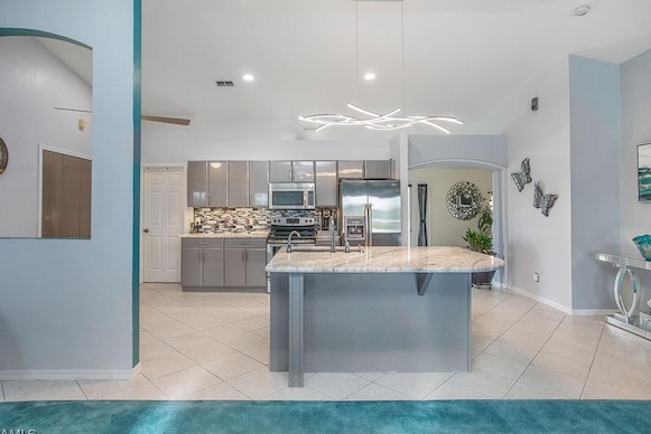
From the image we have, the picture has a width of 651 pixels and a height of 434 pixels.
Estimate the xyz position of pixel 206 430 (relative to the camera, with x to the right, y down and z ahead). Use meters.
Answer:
(-0.71, 1.28, 1.86)

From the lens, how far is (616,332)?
3443mm

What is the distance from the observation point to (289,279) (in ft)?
7.57

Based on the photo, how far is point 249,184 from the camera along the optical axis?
18.1ft

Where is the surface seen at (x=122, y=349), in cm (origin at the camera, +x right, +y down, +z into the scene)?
(-159, 104, 241)

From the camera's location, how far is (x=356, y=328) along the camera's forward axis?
8.35ft

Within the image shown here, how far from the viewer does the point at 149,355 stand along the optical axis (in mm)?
2827

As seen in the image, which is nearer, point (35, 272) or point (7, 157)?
point (35, 272)

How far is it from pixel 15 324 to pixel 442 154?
5.53m

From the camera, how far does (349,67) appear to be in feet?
13.0

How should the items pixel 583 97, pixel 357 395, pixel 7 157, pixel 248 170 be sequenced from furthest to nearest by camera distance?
1. pixel 248 170
2. pixel 583 97
3. pixel 7 157
4. pixel 357 395

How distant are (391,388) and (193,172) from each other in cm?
476

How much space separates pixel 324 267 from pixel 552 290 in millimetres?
3809

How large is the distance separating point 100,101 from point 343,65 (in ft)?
8.92

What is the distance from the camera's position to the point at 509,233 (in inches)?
208

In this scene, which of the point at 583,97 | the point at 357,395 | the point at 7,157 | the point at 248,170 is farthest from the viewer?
the point at 248,170

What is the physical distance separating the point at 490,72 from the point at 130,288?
194 inches

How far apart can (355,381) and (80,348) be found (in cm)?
216

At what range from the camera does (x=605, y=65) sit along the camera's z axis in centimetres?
397

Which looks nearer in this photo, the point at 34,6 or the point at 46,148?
the point at 34,6

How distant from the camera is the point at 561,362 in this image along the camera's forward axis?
276 cm

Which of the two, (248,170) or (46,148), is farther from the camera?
(248,170)

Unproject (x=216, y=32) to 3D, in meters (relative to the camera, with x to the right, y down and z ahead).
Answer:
(-1.15, -1.94, 3.17)
